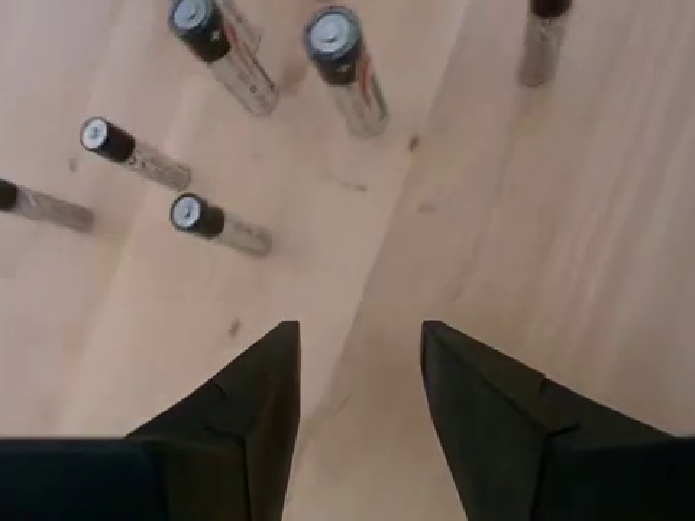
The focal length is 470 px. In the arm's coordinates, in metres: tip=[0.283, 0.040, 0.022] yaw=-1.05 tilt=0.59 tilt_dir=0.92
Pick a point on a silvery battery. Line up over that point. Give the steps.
Silvery battery: at (106, 139)
Spot straight below the gripper: (385, 348)
Error right in the picture ≈ -0.075 m
Error up in the picture ≈ 0.060 m
Picture right, in the arm's axes = (cos(yaw), sin(yaw)) = (cos(-1.05), sin(-1.05)) = (0.498, -0.867)
Picture up, in the arm's axes = (-sin(yaw), cos(yaw)) = (0.867, 0.498)
Move = error right * picture right + error up * picture up = -0.075 * (0.498, -0.867) + 0.060 * (0.867, 0.498) = (0.015, 0.095) m
Goal = tip + move = (0.283, 0.040) + (0.015, 0.095) = (0.298, 0.135) m
Distance to move = sqrt(0.015^2 + 0.095^2) = 0.096 m
Lined up before moving (within 0.02 m)? 0.096 >= 0.02, so no
